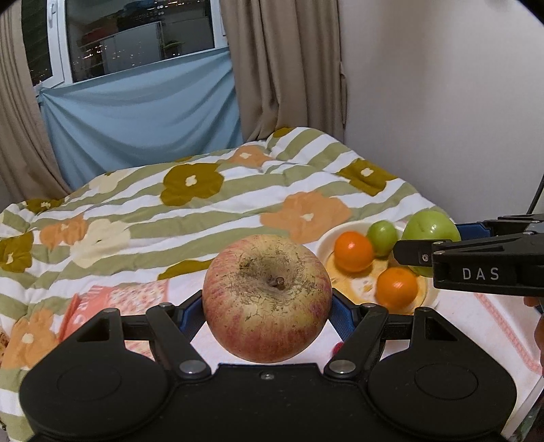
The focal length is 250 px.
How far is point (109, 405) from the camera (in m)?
0.039
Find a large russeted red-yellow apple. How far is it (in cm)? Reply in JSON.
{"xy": [268, 298], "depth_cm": 10.9}
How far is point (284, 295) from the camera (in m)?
0.113
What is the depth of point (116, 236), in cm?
74.5
